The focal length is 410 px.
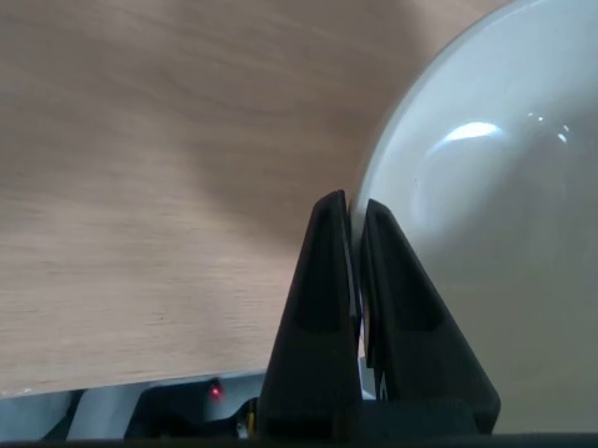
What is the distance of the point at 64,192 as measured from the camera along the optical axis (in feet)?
0.553

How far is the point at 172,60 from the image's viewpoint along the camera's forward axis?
18.9cm

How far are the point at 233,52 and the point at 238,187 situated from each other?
0.218ft

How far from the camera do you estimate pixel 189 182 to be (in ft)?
0.629

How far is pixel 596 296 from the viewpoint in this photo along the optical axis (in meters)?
0.166

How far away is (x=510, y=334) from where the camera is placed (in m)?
0.168

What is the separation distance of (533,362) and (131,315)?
172mm

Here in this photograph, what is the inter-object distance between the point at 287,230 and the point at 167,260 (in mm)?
61

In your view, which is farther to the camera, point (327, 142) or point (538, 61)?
point (327, 142)

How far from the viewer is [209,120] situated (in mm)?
197

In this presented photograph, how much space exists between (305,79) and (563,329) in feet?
0.569

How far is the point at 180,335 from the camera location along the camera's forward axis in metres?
0.188

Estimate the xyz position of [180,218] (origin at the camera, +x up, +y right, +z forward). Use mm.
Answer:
(2, -54, 189)

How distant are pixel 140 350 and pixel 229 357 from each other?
0.042 meters

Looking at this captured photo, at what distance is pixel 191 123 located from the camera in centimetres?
19.3

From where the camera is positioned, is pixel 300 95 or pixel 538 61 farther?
pixel 300 95

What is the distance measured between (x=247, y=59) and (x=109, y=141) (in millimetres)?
78

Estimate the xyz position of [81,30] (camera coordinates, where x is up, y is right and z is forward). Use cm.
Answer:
(8.0, -8.9, 17.2)

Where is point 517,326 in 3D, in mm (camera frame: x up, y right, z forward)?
(-45, 95, 169)

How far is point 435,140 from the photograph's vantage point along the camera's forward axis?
0.512 feet
